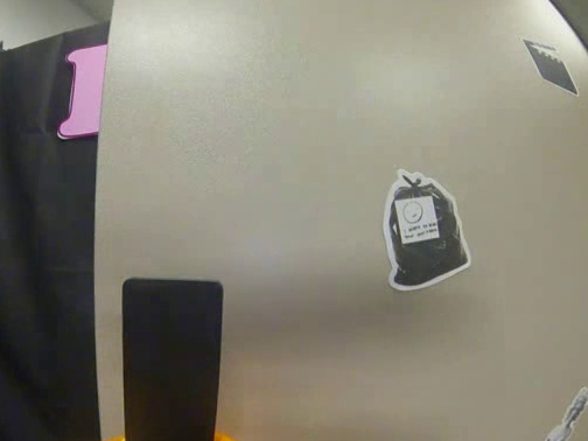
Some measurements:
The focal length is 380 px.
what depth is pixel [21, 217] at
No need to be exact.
It's about 72 cm away.
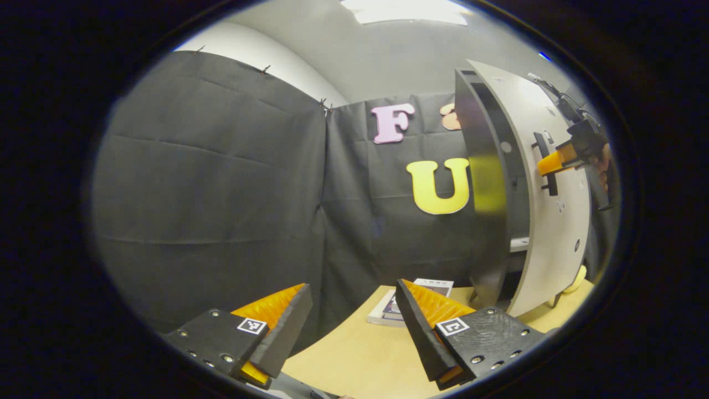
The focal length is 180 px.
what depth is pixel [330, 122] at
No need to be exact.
It's about 118 cm away.
